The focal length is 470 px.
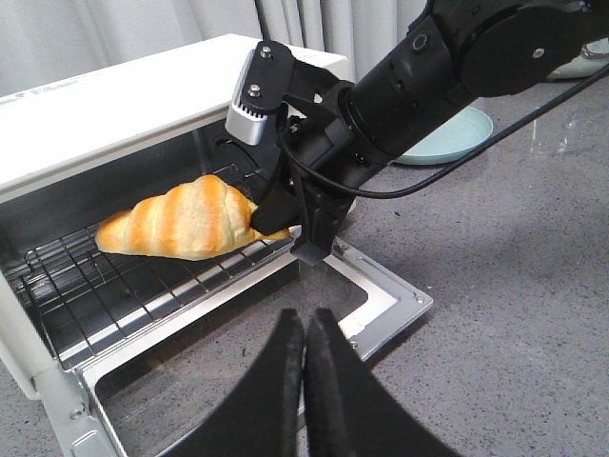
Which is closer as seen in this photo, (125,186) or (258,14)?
(125,186)

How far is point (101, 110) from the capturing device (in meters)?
0.37

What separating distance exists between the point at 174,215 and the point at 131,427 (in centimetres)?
16.6

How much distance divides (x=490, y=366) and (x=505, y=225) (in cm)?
19.4

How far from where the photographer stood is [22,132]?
0.35m

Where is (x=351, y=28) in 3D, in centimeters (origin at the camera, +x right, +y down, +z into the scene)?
(8.1, -31.4, 81.6)

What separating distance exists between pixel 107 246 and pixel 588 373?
390 millimetres

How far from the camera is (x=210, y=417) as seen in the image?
0.07 m

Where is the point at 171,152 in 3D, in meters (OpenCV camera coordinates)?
(-0.154, -0.066, 0.542)

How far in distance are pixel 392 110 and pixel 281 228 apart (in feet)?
0.46

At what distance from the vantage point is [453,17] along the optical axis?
0.804 feet

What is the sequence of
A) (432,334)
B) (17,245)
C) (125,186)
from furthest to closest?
(125,186) → (17,245) → (432,334)

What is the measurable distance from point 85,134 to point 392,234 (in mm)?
330

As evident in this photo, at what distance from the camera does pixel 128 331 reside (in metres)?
0.39

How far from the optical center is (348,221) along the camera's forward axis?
1.840 feet

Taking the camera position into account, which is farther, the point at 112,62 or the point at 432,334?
the point at 112,62

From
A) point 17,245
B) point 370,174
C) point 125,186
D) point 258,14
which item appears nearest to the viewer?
point 370,174

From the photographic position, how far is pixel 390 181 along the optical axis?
2.053ft

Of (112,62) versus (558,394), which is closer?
(558,394)

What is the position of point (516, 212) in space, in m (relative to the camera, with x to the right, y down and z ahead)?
(0.239, 0.003, 0.534)

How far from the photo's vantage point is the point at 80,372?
364mm

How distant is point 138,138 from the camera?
0.33 metres
